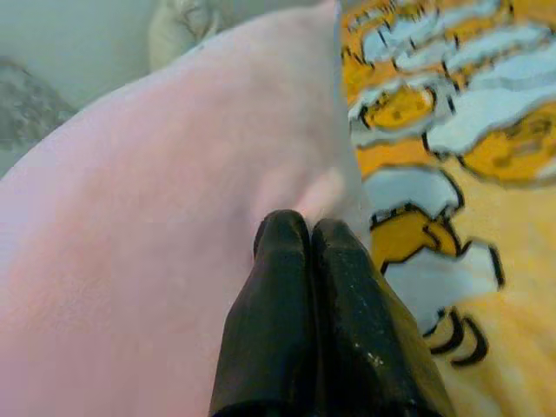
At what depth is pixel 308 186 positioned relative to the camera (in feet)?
0.388

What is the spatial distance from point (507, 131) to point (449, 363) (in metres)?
0.281

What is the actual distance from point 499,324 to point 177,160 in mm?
235

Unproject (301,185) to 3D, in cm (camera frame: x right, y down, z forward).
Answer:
(0.8, -0.7, 11.8)

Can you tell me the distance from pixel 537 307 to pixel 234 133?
0.231 m

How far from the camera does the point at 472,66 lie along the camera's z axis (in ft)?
1.694

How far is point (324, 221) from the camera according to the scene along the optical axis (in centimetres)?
9.3

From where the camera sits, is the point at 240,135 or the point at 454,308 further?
the point at 454,308

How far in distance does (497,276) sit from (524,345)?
0.189ft

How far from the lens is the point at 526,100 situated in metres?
0.408

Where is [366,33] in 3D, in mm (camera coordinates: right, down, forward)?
(202, -391, 781)

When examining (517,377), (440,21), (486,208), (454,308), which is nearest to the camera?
(517,377)

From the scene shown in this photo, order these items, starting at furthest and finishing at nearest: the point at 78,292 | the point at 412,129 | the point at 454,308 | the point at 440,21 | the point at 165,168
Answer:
1. the point at 440,21
2. the point at 412,129
3. the point at 454,308
4. the point at 165,168
5. the point at 78,292

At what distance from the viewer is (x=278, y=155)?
12.7 centimetres

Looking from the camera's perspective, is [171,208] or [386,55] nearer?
[171,208]

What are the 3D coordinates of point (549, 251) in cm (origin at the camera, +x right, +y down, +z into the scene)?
(20.4, 3.2, 26.1)

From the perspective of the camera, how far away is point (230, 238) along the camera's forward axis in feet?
0.347

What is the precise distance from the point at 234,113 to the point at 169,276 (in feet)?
0.242

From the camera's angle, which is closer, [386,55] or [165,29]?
[386,55]

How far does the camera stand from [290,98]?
15.9 centimetres

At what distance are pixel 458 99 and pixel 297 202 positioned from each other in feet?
1.509

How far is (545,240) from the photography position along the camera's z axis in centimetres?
27.1

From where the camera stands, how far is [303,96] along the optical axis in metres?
0.165
